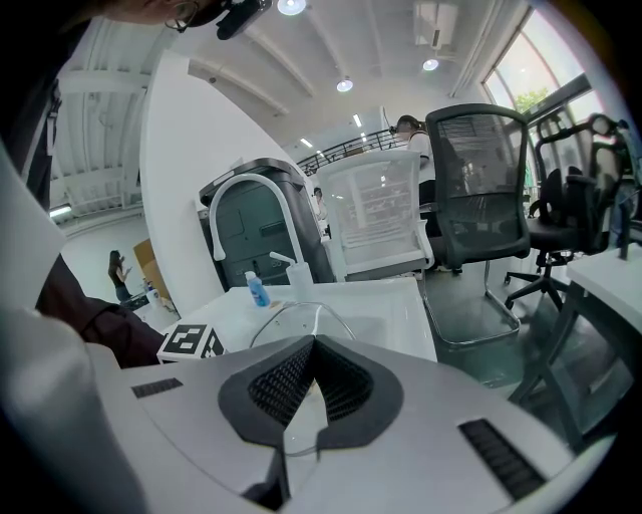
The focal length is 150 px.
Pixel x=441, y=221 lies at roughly 0.511 m from the camera.
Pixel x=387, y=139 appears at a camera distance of 4.202 m.
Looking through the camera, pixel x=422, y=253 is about 0.633 m away.
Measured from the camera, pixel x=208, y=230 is 0.726 m away.
